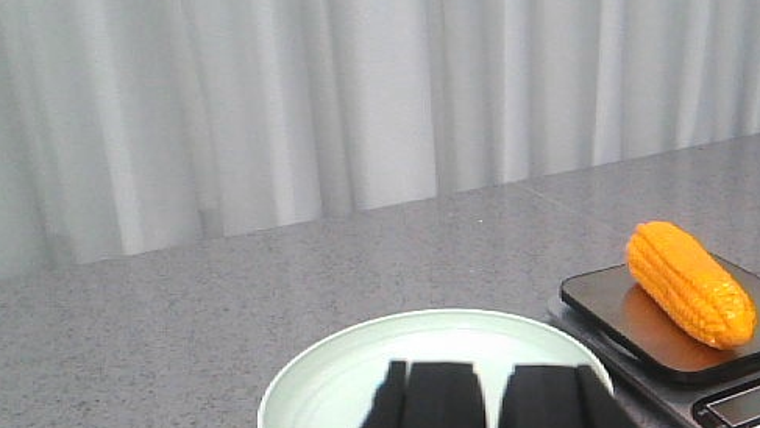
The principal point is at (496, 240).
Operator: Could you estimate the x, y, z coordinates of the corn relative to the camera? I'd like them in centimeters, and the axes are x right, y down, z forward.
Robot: 10.9, 1.4, 48.0
